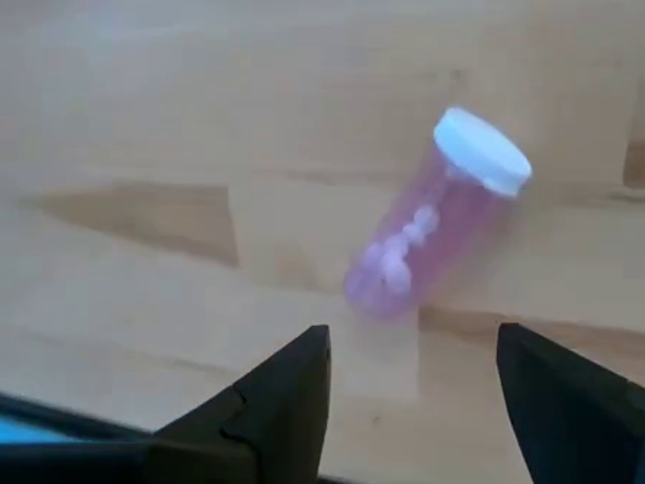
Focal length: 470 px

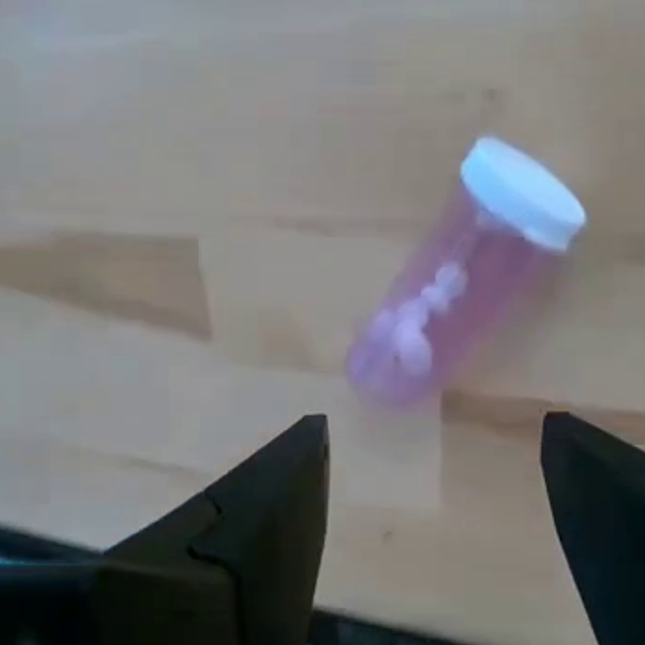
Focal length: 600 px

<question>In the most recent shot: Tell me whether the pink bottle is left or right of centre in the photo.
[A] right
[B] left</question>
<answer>A</answer>
